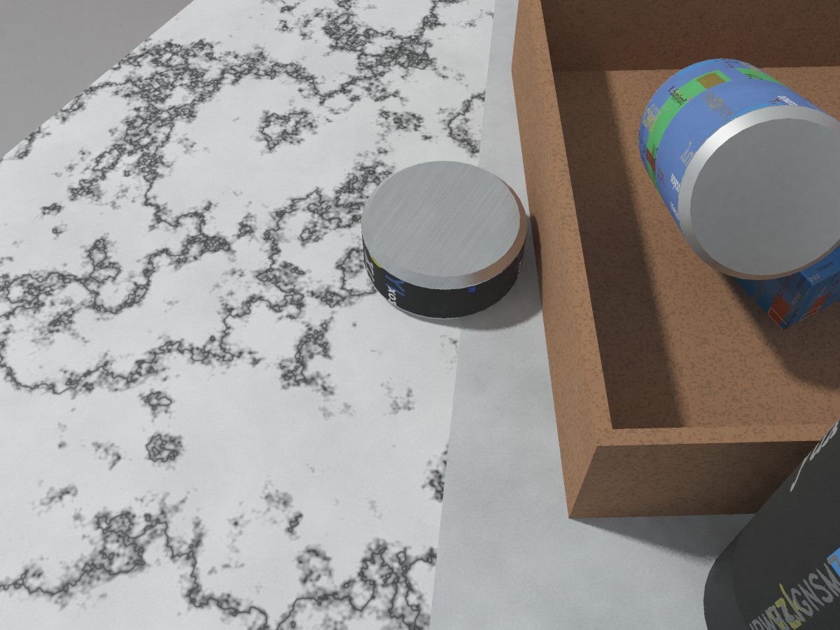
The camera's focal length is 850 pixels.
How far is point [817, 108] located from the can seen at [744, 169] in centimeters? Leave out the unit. 3.8
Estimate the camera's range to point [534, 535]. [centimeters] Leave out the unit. 37.7
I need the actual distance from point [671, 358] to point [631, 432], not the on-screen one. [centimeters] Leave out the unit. 11.4
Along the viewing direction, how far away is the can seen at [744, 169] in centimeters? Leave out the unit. 33.8
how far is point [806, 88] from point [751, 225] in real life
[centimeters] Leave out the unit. 23.7
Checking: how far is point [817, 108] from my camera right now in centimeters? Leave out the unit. 33.8
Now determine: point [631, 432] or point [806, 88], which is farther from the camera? point [806, 88]
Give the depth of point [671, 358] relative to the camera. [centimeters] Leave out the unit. 42.4
